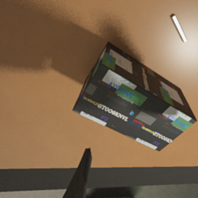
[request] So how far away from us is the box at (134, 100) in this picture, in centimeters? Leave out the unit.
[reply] 15.4
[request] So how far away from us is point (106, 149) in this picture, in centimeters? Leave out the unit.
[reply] 30.2
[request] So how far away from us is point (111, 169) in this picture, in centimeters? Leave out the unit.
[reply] 33.8
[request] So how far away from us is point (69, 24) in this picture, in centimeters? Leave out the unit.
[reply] 18.9
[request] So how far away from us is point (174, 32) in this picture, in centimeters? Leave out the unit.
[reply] 17.4
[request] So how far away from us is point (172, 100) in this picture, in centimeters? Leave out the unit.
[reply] 16.2
